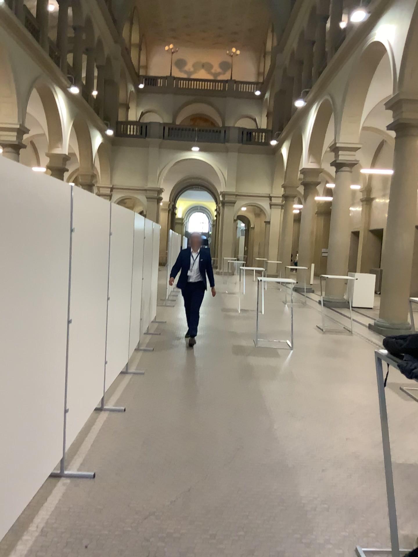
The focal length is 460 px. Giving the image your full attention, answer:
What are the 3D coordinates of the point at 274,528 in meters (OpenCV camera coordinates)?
(0.38, 1.46, 2.63)

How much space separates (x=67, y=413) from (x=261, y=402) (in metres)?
2.09

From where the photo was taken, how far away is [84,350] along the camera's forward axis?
356 centimetres

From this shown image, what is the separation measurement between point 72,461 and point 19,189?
2014 mm

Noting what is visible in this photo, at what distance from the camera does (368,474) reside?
3318 millimetres

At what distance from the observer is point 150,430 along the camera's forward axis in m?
3.90

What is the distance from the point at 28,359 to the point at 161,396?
2.55m

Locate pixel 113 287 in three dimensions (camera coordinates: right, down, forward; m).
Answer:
(-0.93, 0.14, 4.53)

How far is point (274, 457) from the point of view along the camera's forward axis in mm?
3512

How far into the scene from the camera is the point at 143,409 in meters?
4.39

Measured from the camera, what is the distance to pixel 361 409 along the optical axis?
4652 mm

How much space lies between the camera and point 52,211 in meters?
2.66

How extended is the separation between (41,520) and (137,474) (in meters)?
0.73

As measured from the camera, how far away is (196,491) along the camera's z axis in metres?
2.98

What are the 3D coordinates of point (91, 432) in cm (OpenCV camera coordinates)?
(-95, 131, 378)

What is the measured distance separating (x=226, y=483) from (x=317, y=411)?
1.71 meters

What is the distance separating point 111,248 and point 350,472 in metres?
2.76

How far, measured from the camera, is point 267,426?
4102mm
